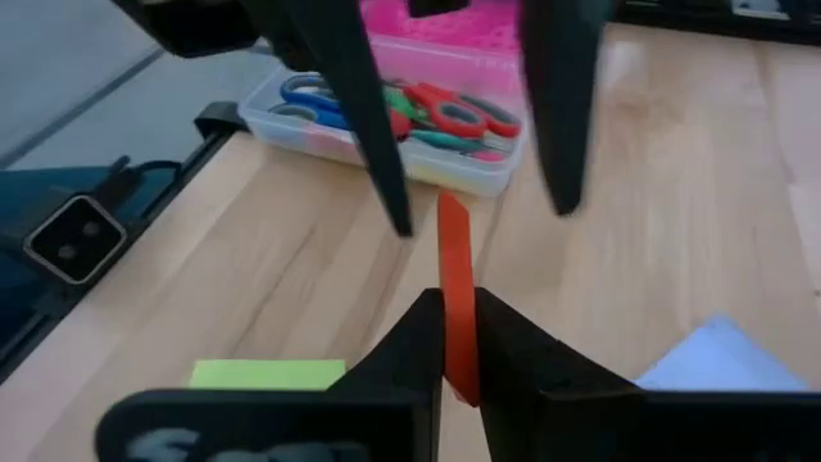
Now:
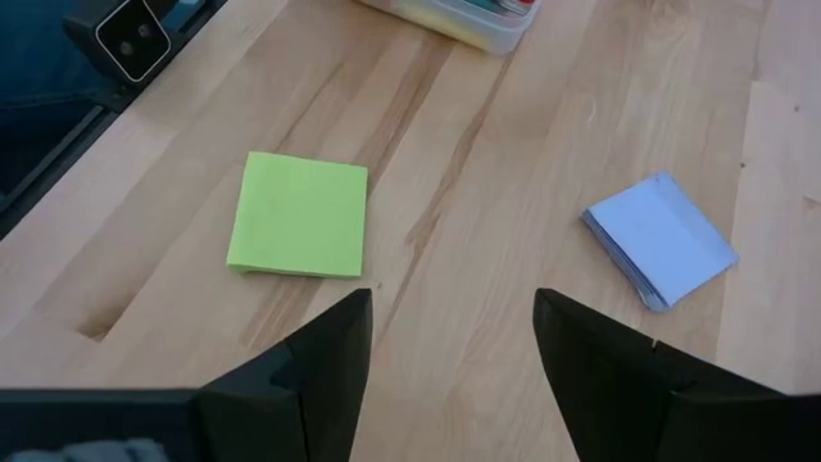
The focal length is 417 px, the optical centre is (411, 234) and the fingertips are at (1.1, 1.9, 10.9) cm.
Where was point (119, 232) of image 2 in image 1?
out of view
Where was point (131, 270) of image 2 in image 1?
out of view
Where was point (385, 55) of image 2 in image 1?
[362, 211]
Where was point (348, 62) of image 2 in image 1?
[321, 227]
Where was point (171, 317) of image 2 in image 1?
out of view
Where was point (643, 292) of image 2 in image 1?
out of view
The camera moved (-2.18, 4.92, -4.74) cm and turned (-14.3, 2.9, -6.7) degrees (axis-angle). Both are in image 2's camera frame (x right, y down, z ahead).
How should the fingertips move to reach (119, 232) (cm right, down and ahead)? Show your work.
Same point in image 1: out of view, so can't triangulate
Depth ≈ 25.3 cm
Right of the camera ≈ -17.9 cm
Down from the camera ≈ -0.1 cm
Offset = (right, down, depth) - fingertips = (-17.9, -0.1, 25.3) - (1.1, 1.9, 10.9) = (-19.0, -2.0, 14.4) cm
Between the fingers? no
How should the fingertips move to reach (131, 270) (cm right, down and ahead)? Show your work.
Same point in image 1: out of view, so can't triangulate
Depth ≈ 24.5 cm
Right of the camera ≈ -16.7 cm
Down from the camera ≈ 2.1 cm
Offset = (right, down, depth) - fingertips = (-16.7, 2.1, 24.5) - (1.1, 1.9, 10.9) = (-17.8, 0.2, 13.6) cm
Between the fingers? no
